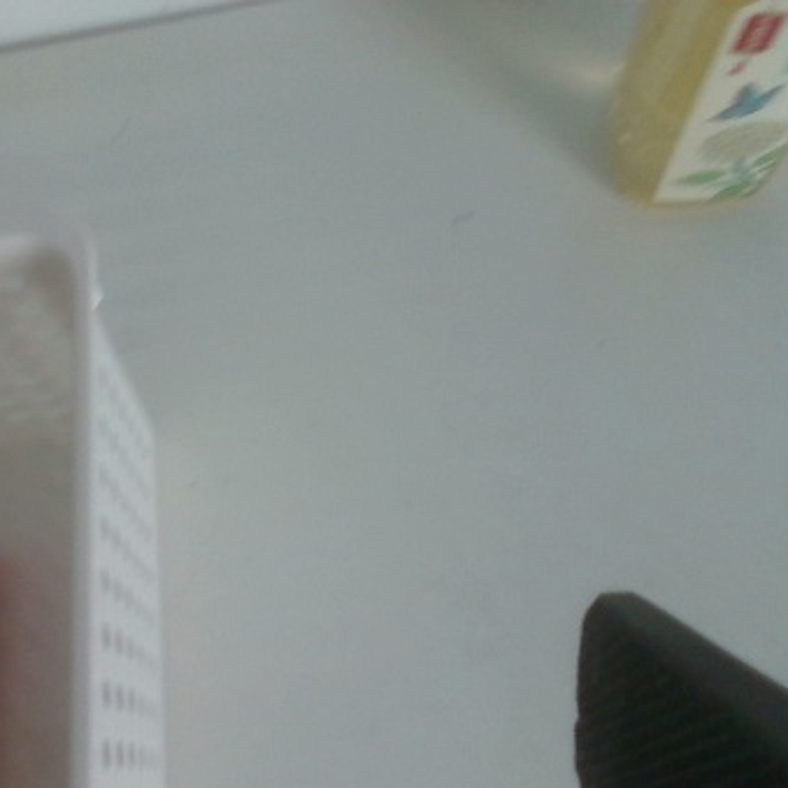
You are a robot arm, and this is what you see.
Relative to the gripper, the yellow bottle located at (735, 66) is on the right.
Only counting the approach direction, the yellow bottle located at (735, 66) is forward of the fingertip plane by 9.0 inches.
